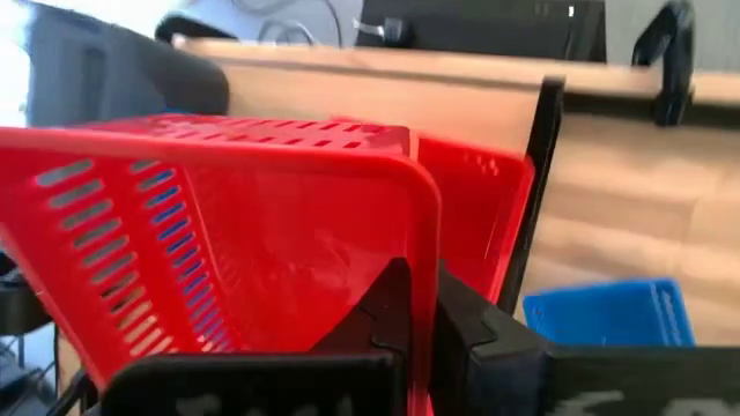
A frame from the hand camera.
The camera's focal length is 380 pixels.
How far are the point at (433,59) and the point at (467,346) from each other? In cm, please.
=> 39.2
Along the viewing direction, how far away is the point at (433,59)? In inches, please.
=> 15.9
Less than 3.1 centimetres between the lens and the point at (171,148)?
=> No
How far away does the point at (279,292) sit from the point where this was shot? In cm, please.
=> 18.4
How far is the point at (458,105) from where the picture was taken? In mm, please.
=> 393
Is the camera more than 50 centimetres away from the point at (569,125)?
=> No
